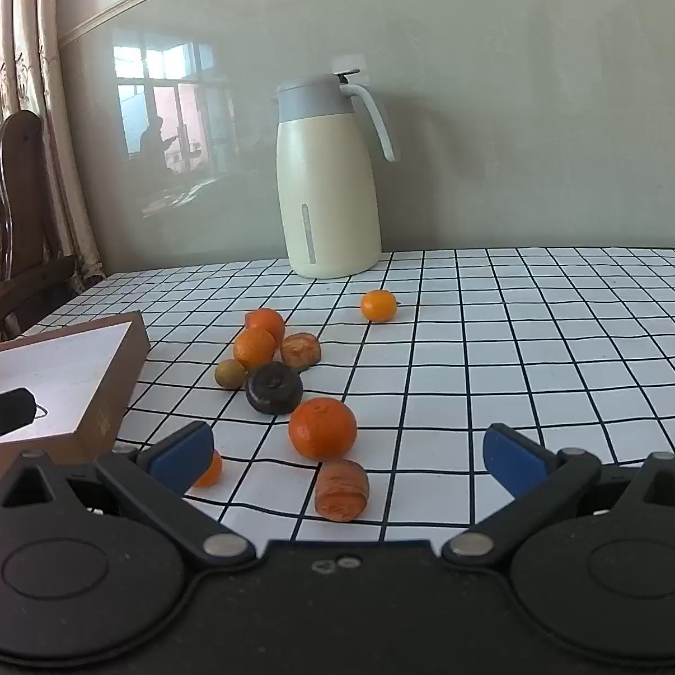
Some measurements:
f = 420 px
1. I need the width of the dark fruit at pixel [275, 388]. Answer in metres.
0.04 m
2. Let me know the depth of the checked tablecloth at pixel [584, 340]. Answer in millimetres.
339 mm
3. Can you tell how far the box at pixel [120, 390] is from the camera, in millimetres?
321 mm
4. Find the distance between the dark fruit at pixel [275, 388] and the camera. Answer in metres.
0.30 m
